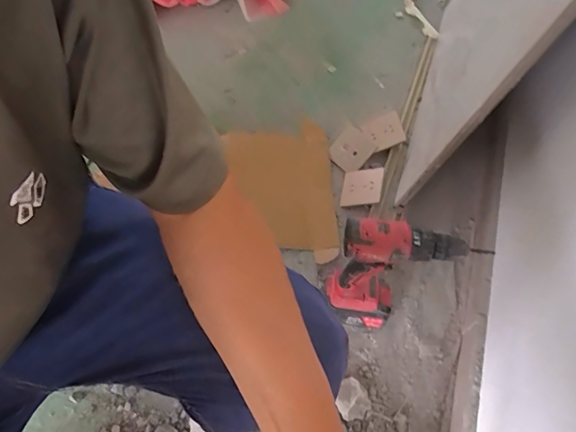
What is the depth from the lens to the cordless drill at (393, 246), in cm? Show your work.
Edge pixels: (343, 249), (470, 249)
Physical span across the line of sight: about 19.9 cm
Span in pixels = 470 - 343 = 127 px
Focal length: about 410 px
Distance = focal length * physical span / span in pixels = 410 * 19.9 / 127 = 64.2 cm
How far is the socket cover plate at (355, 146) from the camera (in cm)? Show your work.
Edge pixels: (364, 133), (337, 165)
Physical span across the line of sight: about 9.4 cm
Span in pixels = sqrt((364 - 337)^2 + (165 - 133)^2) = 42 px
Distance = focal length * physical span / span in pixels = 410 * 9.4 / 42 = 91.8 cm
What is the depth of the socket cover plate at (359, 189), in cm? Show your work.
Edge pixels: (342, 186), (382, 186)
Physical span across the line of sight: about 8.2 cm
Span in pixels = 382 - 342 = 40 px
Distance = focal length * physical span / span in pixels = 410 * 8.2 / 40 = 84.0 cm
